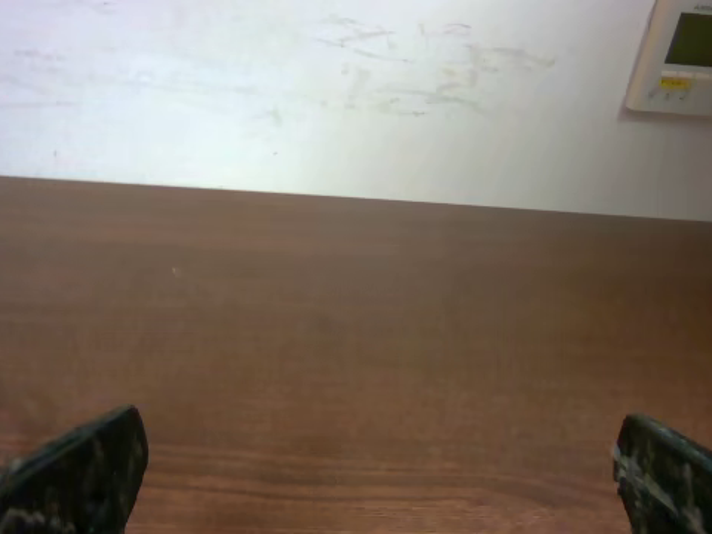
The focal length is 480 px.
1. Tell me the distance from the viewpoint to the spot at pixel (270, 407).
around 319 millimetres
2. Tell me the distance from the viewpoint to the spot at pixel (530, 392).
around 342 millimetres
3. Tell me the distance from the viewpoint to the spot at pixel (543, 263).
around 509 millimetres
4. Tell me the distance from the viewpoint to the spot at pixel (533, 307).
around 434 millimetres
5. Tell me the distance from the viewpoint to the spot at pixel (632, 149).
around 586 millimetres
